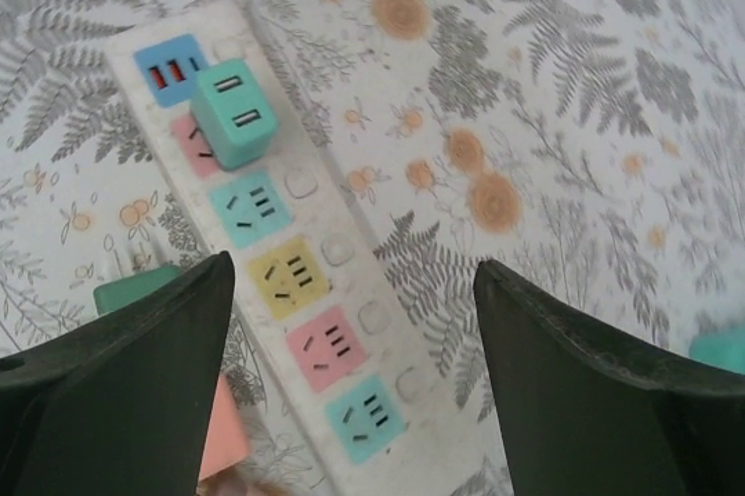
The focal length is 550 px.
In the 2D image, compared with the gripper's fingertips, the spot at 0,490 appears lower.
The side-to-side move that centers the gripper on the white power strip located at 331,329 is 1.3 cm left.
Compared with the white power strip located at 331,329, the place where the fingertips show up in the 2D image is higher.
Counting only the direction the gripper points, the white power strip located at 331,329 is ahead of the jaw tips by 5.1 cm.
